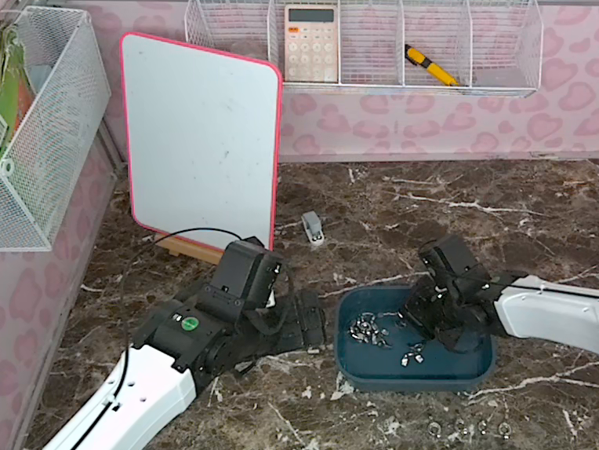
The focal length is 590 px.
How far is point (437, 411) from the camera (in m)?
0.895
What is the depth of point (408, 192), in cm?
117.9
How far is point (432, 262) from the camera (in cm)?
79.9
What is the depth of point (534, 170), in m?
1.212
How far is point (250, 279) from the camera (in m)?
0.600
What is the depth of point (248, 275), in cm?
59.4
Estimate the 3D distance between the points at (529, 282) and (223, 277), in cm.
35.7
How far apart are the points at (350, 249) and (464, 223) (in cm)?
22.6
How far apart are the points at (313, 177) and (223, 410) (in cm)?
49.6
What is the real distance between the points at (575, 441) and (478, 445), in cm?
14.2
